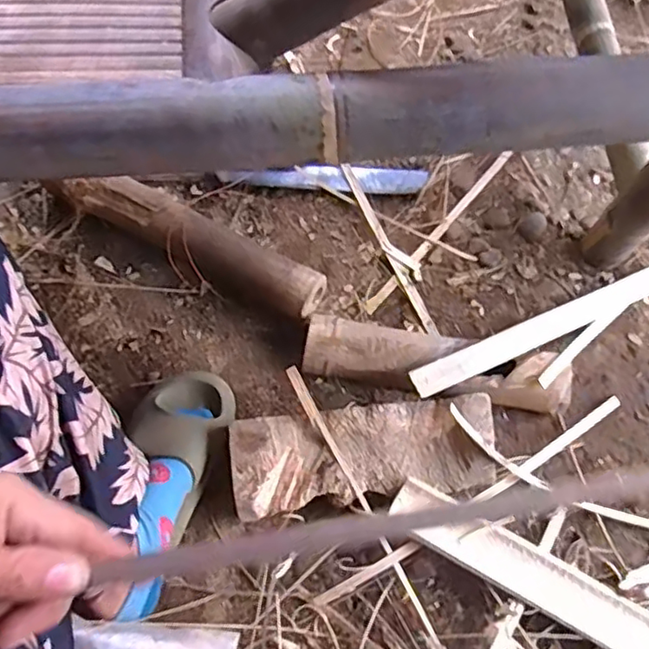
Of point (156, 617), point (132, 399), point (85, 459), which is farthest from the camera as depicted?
point (132, 399)

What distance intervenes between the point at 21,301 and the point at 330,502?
37.4 centimetres

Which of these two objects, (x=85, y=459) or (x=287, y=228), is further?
(x=287, y=228)

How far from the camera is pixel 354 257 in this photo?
81.6 centimetres

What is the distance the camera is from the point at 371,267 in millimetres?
811

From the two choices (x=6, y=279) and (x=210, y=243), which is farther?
(x=210, y=243)

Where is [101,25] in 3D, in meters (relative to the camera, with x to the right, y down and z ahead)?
(-0.184, -0.247, 0.511)

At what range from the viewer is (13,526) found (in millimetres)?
304

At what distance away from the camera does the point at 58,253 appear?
2.634 feet

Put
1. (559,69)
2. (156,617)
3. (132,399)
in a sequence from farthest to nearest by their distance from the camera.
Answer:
1. (132,399)
2. (156,617)
3. (559,69)

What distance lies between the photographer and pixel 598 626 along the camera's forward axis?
635 mm

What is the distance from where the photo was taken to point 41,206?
82.3 centimetres

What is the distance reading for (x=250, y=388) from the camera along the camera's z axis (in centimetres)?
74.6

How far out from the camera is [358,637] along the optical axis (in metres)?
0.66

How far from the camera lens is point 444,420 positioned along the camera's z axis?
688 millimetres

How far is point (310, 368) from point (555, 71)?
410mm

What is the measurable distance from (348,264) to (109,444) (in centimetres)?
37.7

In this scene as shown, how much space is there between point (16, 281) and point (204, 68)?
228mm

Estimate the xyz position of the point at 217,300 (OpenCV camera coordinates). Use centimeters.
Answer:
(-13.6, -3.1, 78.8)

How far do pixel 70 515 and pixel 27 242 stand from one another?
58.4 centimetres

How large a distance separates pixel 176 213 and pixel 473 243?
38.7cm

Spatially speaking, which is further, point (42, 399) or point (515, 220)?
point (515, 220)

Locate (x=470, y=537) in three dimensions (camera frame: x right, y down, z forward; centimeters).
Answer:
(15.6, 22.7, 65.4)
